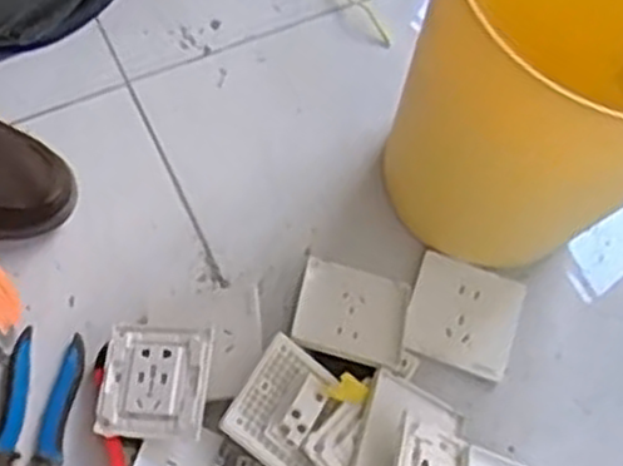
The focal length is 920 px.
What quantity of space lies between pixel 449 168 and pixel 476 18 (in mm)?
154

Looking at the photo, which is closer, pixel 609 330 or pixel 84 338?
pixel 84 338

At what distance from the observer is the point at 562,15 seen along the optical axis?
2.340 ft

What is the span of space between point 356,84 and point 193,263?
0.23 metres

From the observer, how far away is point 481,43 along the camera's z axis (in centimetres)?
55.6

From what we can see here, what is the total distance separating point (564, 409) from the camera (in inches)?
30.04

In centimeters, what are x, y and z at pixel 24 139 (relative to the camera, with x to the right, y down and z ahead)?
(-23.4, -7.7, 73.2)

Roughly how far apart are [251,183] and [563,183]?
27.7 cm

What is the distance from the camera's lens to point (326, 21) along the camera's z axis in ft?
2.86

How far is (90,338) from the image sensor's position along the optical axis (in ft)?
2.32

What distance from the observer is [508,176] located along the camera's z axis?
2.096ft

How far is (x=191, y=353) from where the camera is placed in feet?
2.19

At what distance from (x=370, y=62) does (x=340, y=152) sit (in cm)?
9.9

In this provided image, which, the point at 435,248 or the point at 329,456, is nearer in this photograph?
the point at 329,456

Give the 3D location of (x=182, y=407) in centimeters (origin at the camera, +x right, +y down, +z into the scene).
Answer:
(-9.3, 12.7, 65.8)

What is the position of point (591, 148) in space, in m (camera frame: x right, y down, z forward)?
(0.156, -0.048, 0.568)

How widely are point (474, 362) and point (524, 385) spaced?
0.147 ft

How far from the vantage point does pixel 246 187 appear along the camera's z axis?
79.5 cm

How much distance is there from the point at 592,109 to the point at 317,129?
12.61 inches

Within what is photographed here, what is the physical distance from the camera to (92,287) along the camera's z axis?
726mm
